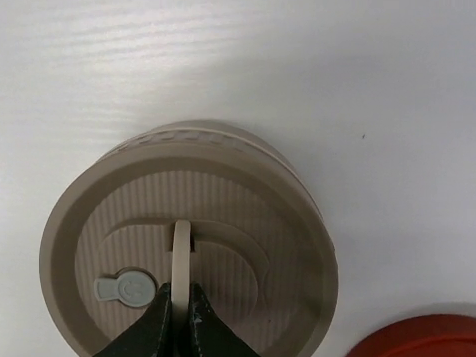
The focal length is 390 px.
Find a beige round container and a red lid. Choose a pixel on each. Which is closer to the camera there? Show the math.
Beige round container: at (263, 257), depth ≈ 14.4 cm
Red lid: at (454, 348), depth ≈ 20.5 cm
Comparison: 14.4 < 20.5
Closer: beige round container
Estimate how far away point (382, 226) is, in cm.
19.3
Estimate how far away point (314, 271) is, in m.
0.143
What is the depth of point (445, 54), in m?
0.160
